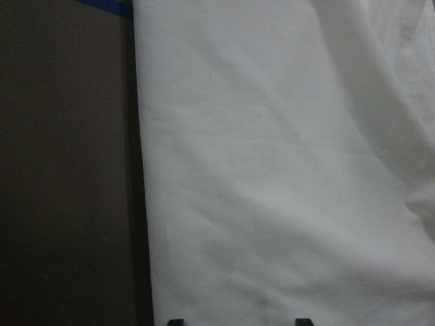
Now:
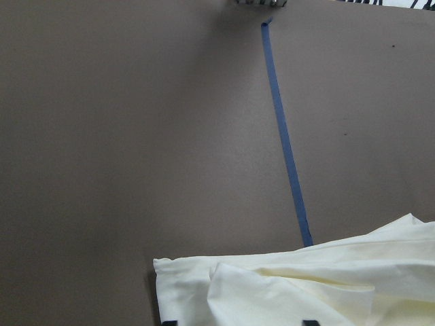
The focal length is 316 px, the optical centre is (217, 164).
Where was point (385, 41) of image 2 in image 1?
out of view
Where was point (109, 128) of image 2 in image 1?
out of view
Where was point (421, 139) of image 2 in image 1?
out of view
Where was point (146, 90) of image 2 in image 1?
out of view
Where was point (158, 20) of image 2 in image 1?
out of view
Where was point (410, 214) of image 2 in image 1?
out of view
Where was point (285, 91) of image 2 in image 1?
out of view
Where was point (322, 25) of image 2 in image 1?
out of view
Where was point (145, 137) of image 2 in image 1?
out of view
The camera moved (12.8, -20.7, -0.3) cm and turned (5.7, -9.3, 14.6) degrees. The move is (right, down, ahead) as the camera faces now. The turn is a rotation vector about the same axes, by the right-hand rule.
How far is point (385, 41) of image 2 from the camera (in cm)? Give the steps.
Match in image 1: out of view, so can't triangulate
Estimated depth ≈ 43.4 cm
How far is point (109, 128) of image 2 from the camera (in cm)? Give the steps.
Match in image 1: out of view, so can't triangulate
Estimated depth ≈ 30.7 cm
